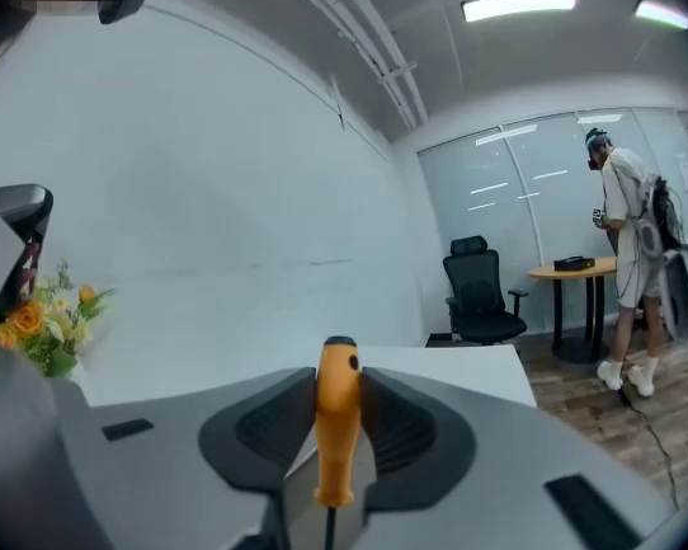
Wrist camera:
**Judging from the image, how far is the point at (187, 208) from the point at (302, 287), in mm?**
Roughly 414mm

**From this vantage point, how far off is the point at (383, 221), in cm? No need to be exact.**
Roughly 139cm

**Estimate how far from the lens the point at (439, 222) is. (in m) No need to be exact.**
Roughly 2.02m

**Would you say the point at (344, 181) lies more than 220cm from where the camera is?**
No

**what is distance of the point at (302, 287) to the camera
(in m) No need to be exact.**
Roughly 0.64m

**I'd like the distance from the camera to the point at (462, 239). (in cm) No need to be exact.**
Roughly 160cm

